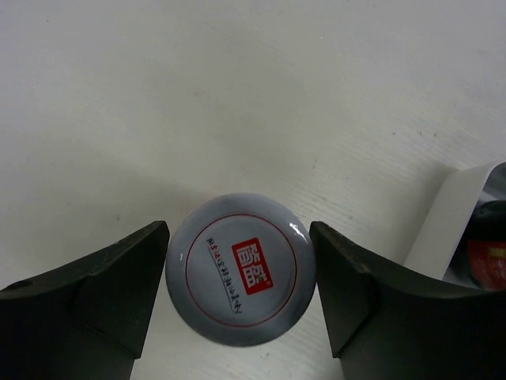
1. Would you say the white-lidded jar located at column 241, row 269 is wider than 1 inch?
yep
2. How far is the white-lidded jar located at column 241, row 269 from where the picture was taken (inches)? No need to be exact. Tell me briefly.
Approximately 5 inches.
